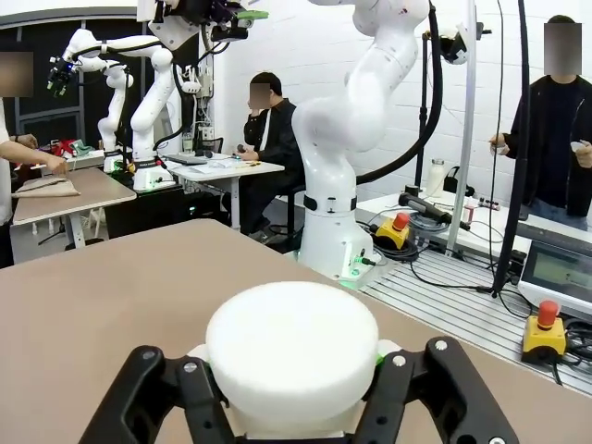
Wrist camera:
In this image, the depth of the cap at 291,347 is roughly 3.9 inches.
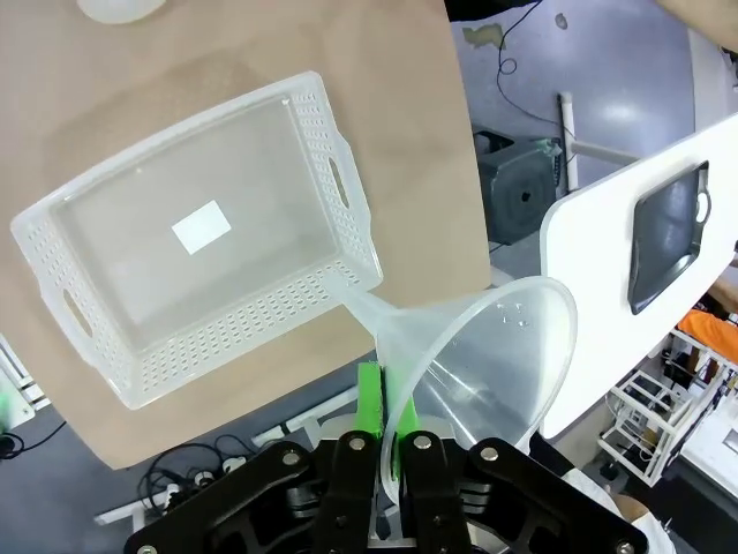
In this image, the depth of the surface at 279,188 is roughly 16.3 inches.
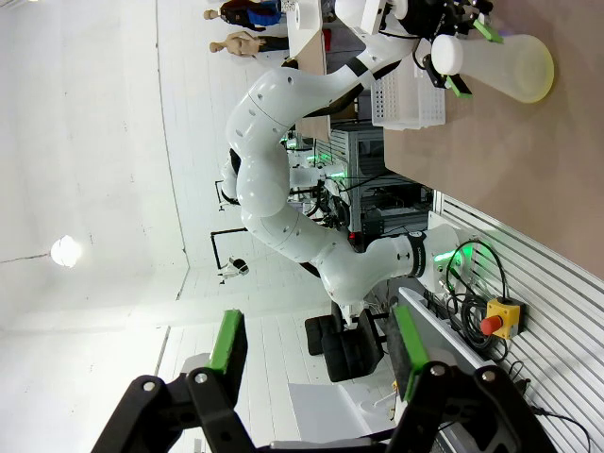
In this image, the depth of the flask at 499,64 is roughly 13.5 inches.
